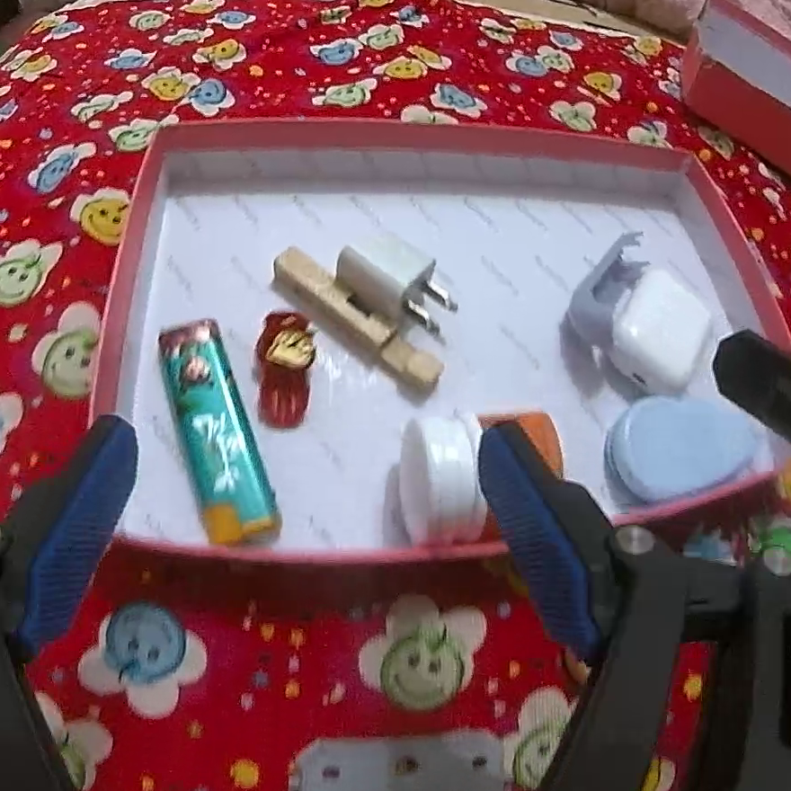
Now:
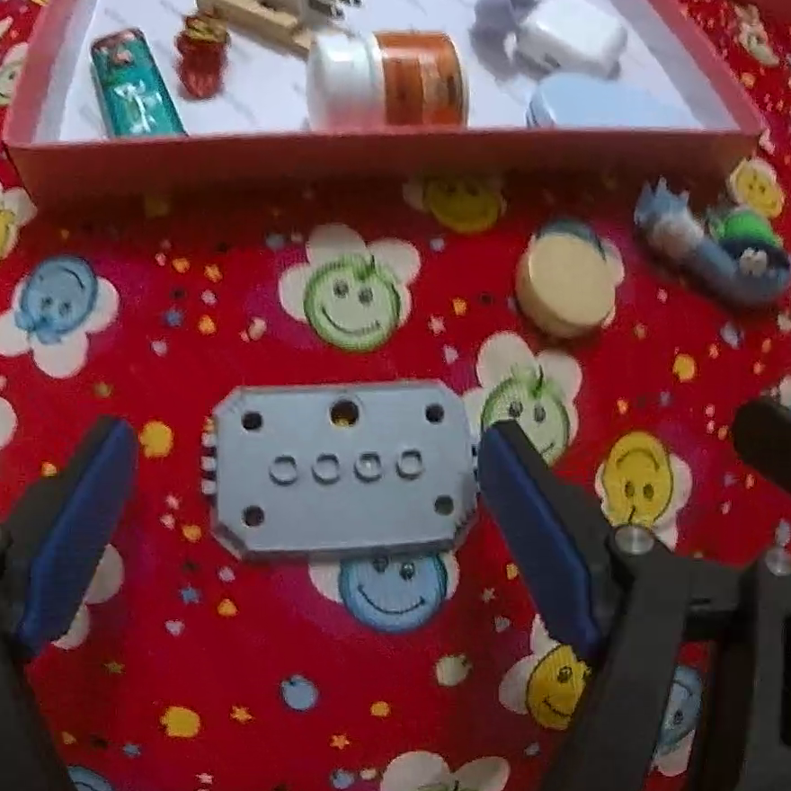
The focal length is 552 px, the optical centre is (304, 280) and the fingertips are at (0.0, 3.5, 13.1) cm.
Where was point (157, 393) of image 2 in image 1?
[246, 738]
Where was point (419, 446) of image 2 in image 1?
[462, 785]
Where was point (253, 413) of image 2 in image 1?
[331, 767]
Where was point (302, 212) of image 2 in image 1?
[383, 582]
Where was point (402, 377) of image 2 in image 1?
[457, 730]
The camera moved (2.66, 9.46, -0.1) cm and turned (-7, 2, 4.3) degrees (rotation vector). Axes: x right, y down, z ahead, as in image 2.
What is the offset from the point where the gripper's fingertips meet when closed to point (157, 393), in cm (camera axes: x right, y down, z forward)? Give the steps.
Same point in image 1: (246, 738)
Lens distortion: too large to triangulate
Depth by eye ≈ 14.0 cm
Right of the camera ≈ -3.9 cm
Down from the camera ≈ 3.0 cm
Offset = (right, down, depth) − fingertips = (-3.9, 3.0, 14.0) − (0.0, 3.5, 13.1) = (-3.9, -0.5, 0.9) cm
Is that point where the fingertips would close? maybe
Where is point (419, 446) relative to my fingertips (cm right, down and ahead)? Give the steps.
Same point in image 1: (462, 785)
Lens distortion: too large to triangulate
Depth by eye ≈ 12.8 cm
Right of the camera ≈ 2.8 cm
Down from the camera ≈ 4.0 cm
Offset = (right, down, depth) − fingertips = (2.8, 4.0, 12.8) − (0.0, 3.5, 13.1) = (2.8, 0.5, -0.3) cm
Is that point where the fingertips would close? maybe
